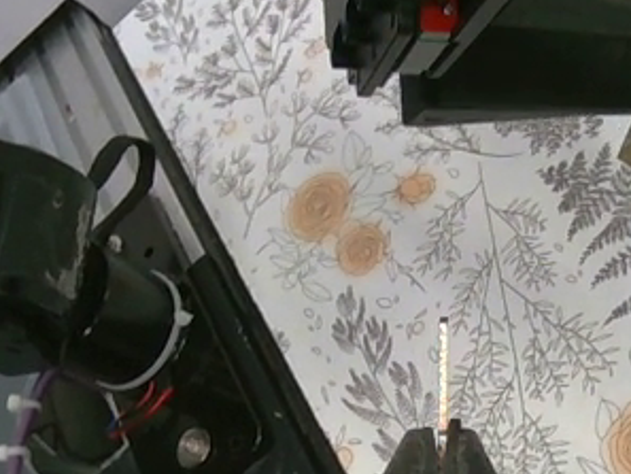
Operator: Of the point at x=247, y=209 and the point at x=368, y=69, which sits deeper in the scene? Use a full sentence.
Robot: Out of the point at x=247, y=209 and the point at x=368, y=69, the one further from the camera is the point at x=247, y=209.
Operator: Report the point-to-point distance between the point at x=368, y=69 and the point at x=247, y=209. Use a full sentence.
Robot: The point at x=247, y=209 lies at a distance from the point at x=368, y=69 of about 27.0 centimetres.
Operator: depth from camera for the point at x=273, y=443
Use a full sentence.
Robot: From where the picture was taken, the point at x=273, y=443 is about 39.0 centimetres away.
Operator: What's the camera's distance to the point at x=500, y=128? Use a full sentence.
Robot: The distance between the lens and the point at x=500, y=128 is 39.6 centimetres.
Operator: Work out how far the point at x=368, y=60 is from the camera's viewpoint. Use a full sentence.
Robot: Seen from the camera, the point at x=368, y=60 lies at a depth of 20.2 centimetres.
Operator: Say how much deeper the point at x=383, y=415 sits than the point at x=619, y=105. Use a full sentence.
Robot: The point at x=383, y=415 is more remote from the camera than the point at x=619, y=105 by 13.1 centimetres.
